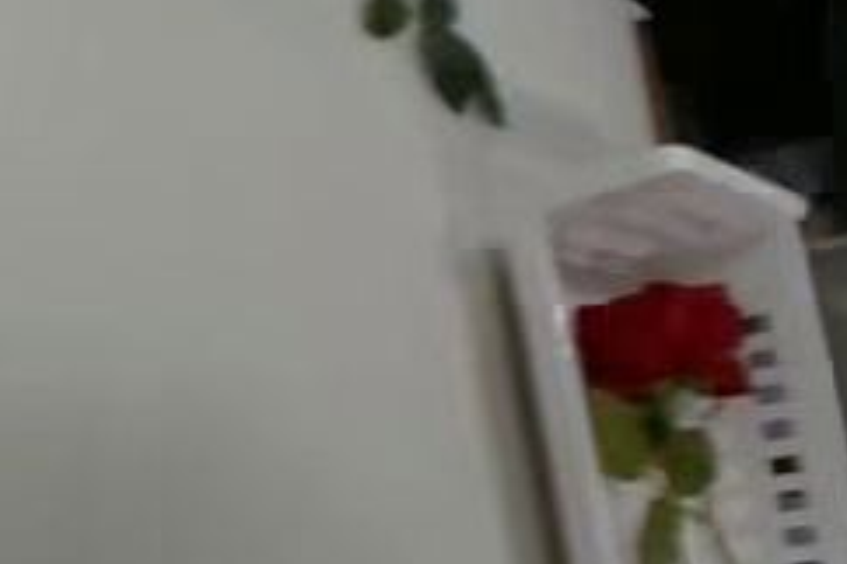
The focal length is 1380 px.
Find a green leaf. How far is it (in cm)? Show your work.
Location: (624, 443)
Edge pixels: (614, 396), (632, 478)
Size in pixels = sqrt((632 - 614)^2 + (478 - 396)^2) = 84 px
Real size ≈ 5.1 cm
Depth = focal length * real size / size in pixels = 1380 * 5.1 / 84 = 83.8 cm
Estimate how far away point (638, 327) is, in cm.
82.4
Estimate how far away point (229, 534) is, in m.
0.561
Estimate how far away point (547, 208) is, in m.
0.782
